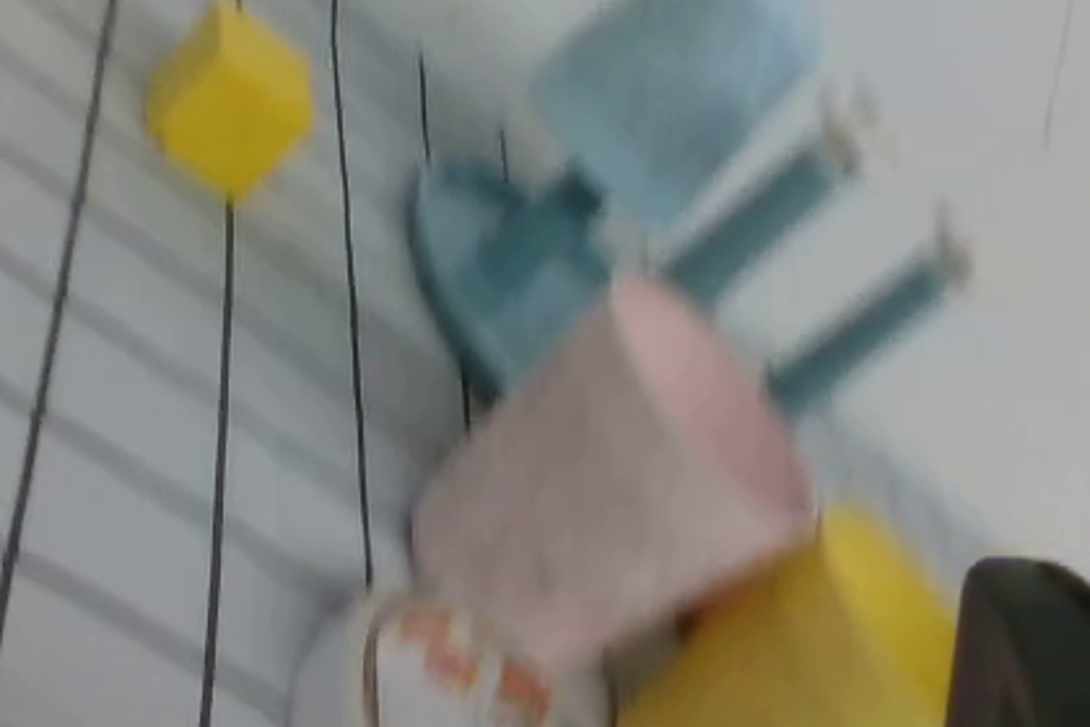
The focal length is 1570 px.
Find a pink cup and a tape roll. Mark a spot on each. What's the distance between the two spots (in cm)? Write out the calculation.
Pink cup: pixel (637, 476), depth ~ 38.4 cm
Tape roll: pixel (406, 671), depth ~ 38.7 cm
Difference in the image plane ~ 7.4 cm
Depth difference = 38.7 - 38.4 = 0.3 cm
Distance = sqrt(difference in the image plane**2 + depth difference**2) = sqrt(7.4**2 + 0.3**2) = 7.4 cm
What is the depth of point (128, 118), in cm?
46.7
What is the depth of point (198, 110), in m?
0.455
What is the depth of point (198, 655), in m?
0.333
